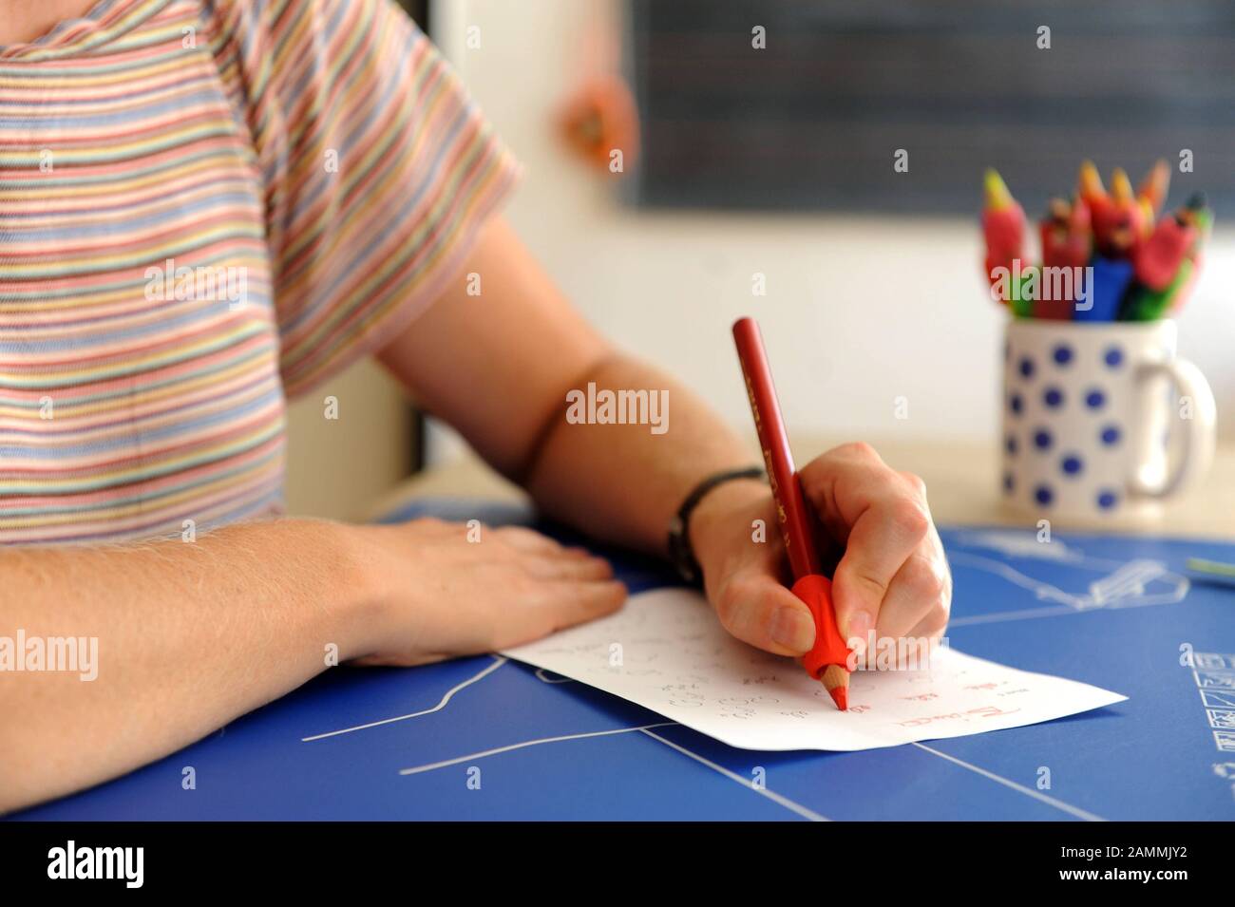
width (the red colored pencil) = 1.1 cm
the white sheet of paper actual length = 23.4 cm
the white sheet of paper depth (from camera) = 70.8 cm
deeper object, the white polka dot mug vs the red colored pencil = the white polka dot mug
